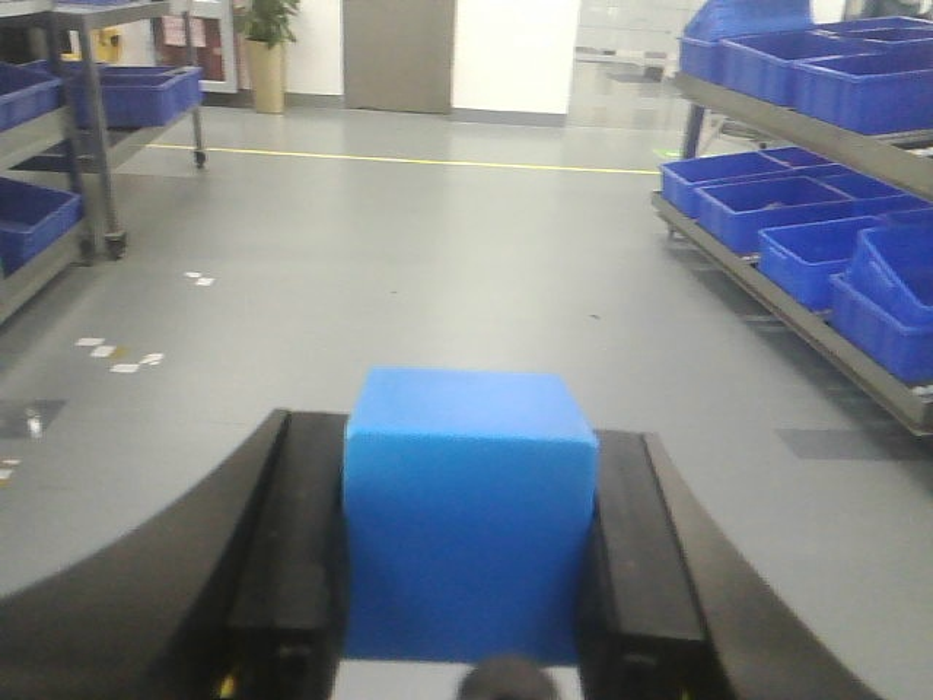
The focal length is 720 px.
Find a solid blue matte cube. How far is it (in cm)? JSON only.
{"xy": [471, 465], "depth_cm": 9.7}
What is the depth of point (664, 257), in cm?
304.2
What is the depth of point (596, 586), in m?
0.09
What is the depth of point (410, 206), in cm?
342.6
